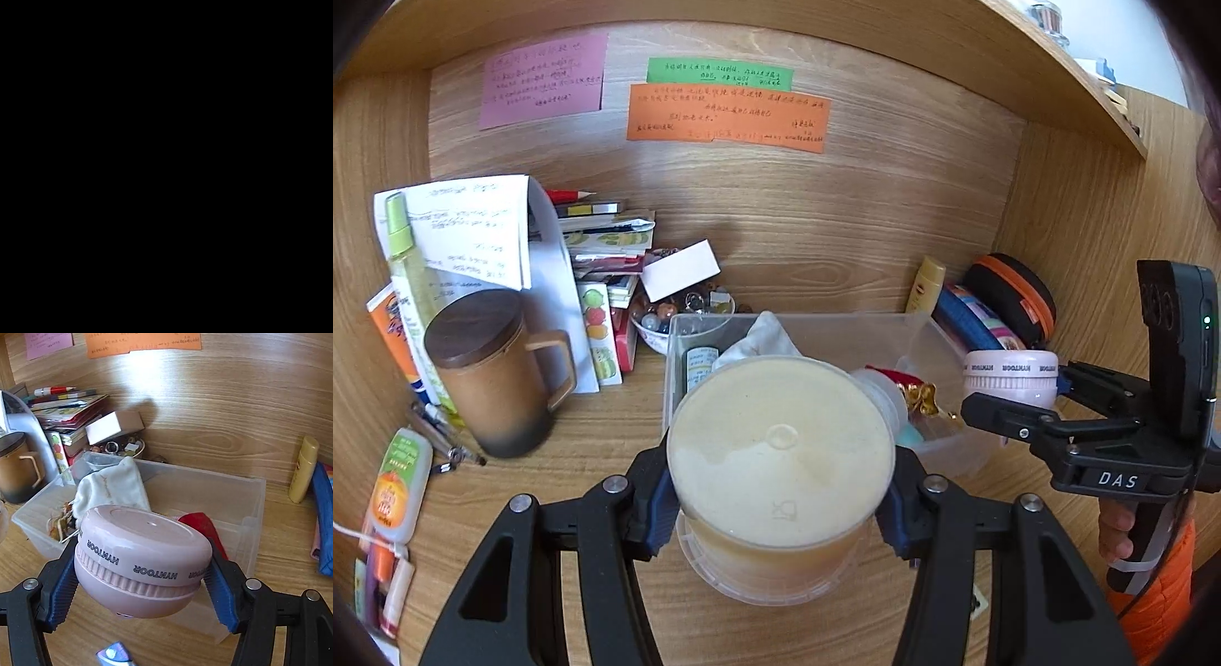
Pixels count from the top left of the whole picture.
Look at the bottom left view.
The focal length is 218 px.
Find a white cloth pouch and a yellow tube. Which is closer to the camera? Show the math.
White cloth pouch: at (112, 483), depth ≈ 27.2 cm
Yellow tube: at (303, 469), depth ≈ 24.3 cm
Comparison: 24.3 < 27.2
Closer to the camera: yellow tube
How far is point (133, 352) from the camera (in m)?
0.310
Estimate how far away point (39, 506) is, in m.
0.262
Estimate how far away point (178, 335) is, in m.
0.261
